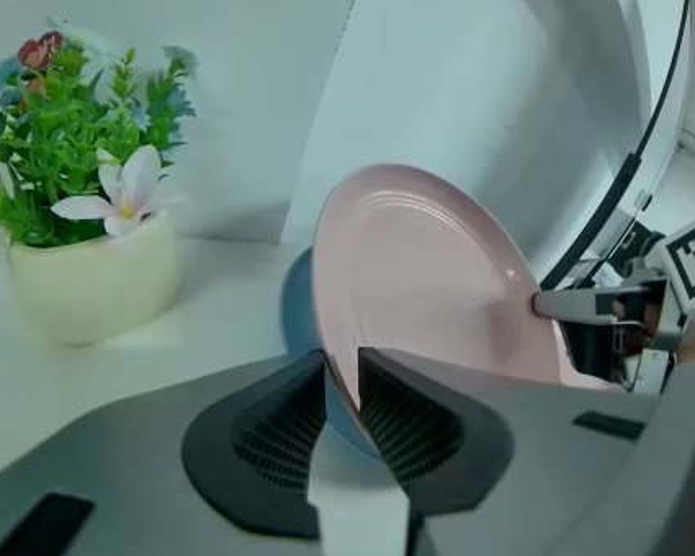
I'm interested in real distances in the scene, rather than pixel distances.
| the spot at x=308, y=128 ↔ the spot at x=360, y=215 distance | 0.111 m. |
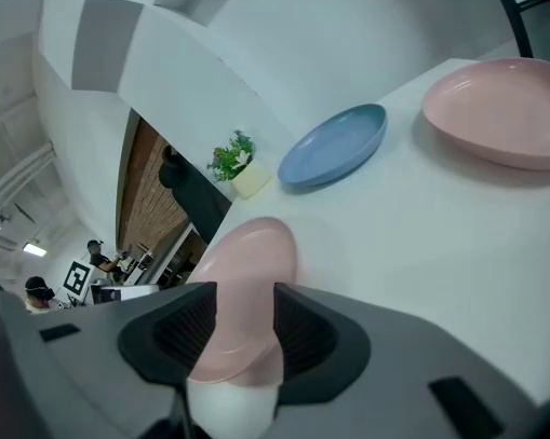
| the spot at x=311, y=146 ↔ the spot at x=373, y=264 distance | 0.343 m. |
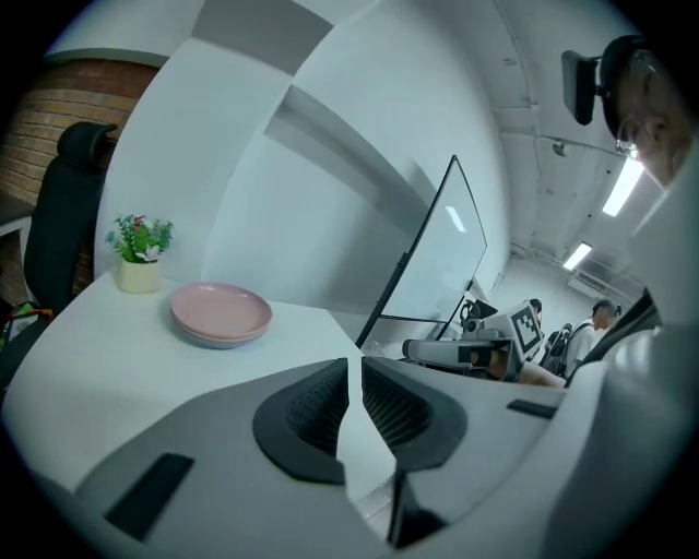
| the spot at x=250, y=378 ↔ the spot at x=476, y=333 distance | 0.401 m. |
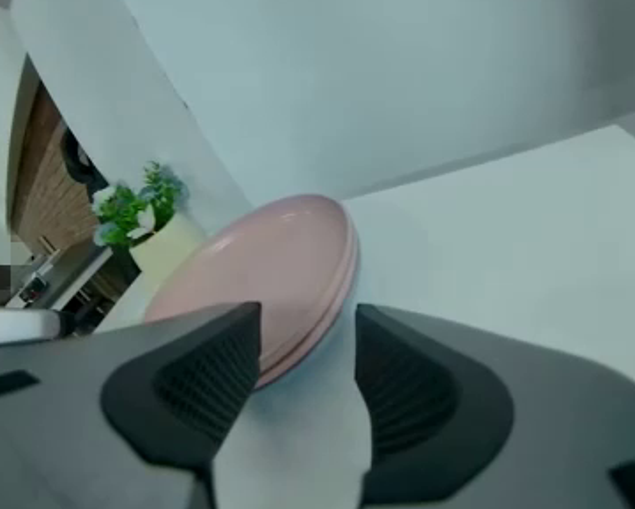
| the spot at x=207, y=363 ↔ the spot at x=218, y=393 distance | 0.017 m. |
